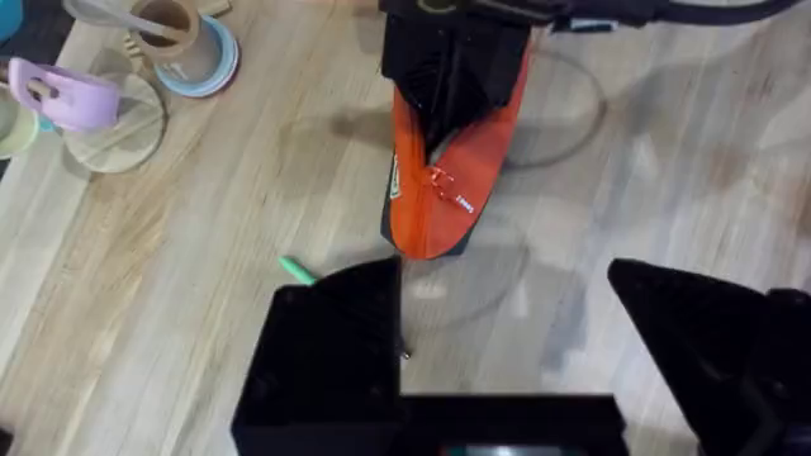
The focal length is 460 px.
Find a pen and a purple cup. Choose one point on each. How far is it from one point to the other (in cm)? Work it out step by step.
Pen: at (298, 269), depth ≈ 41.4 cm
Purple cup: at (63, 94), depth ≈ 33.4 cm
Offset in the image plane ≈ 20.2 cm
Depth offset = 41.4 - 33.4 = 8.0 cm
Distance = sqrt(offset in the image plane^2 + depth offset^2) = sqrt(20.2^2 + 8.0^2) = 21.7 cm
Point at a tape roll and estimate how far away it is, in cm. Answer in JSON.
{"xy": [191, 52], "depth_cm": 39.7}
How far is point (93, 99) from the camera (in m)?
0.35
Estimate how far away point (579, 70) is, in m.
0.43
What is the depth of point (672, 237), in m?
0.40
